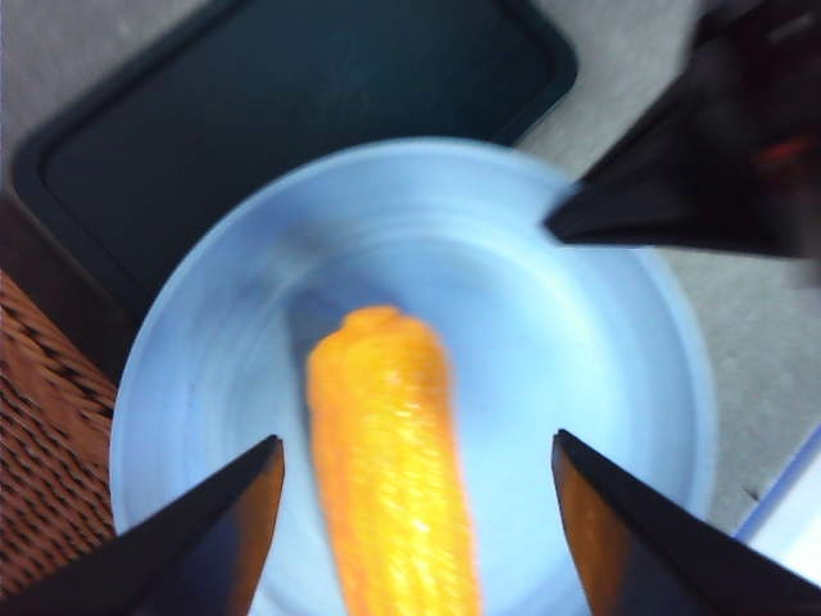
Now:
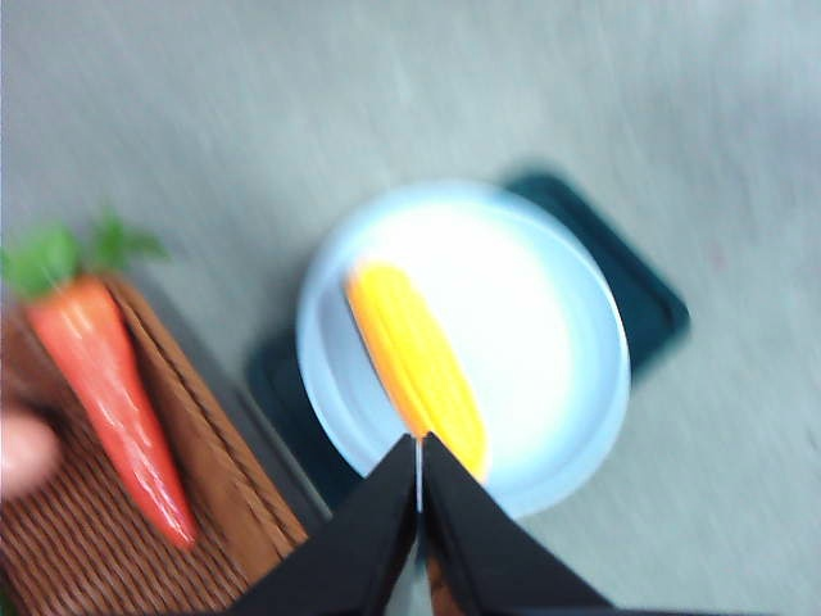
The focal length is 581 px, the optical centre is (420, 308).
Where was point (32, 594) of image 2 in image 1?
out of view
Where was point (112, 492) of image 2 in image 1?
out of view
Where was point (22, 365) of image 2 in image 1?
out of view
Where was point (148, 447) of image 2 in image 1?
out of view
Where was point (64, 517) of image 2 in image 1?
out of view
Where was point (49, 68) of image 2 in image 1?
out of view
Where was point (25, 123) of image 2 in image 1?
out of view
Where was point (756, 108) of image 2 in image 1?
out of view
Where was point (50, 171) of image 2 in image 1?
out of view
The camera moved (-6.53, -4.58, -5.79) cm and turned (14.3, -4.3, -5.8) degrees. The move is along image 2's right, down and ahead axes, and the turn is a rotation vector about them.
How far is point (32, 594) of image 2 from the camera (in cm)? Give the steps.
In image 1: out of view, so can't triangulate
Depth by eye ~ 31.2 cm
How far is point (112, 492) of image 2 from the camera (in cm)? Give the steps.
In image 1: out of view, so can't triangulate
Depth by eye ~ 33.7 cm
